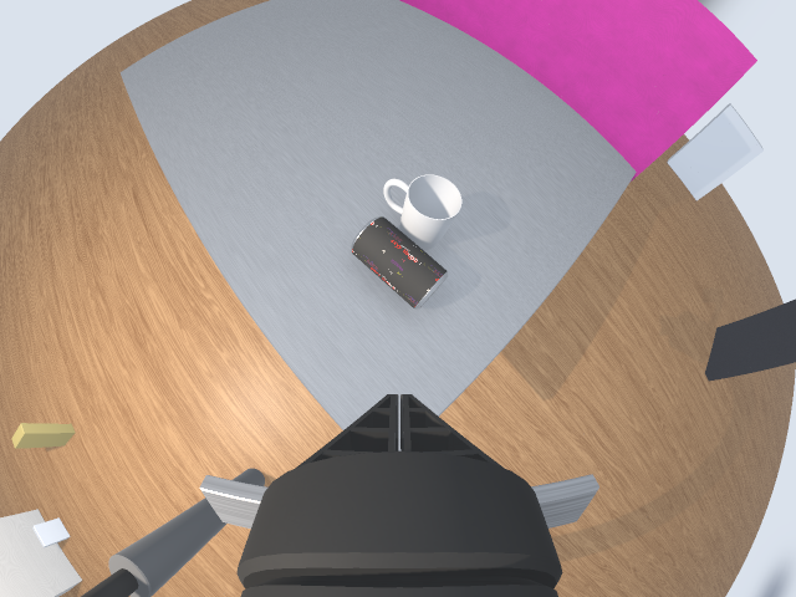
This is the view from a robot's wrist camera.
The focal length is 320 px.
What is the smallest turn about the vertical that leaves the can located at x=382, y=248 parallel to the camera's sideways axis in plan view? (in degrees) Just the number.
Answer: 41
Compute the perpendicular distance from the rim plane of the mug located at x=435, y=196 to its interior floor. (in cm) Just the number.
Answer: 9.2
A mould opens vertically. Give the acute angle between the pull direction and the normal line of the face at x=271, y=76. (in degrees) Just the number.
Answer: 0
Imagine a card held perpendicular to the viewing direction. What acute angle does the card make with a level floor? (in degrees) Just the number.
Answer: 19
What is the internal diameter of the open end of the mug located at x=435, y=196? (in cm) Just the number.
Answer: 6.9
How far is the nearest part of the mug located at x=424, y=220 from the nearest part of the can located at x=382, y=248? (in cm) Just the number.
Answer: 0.8
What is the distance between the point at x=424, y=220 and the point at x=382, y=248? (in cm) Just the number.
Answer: 6.3
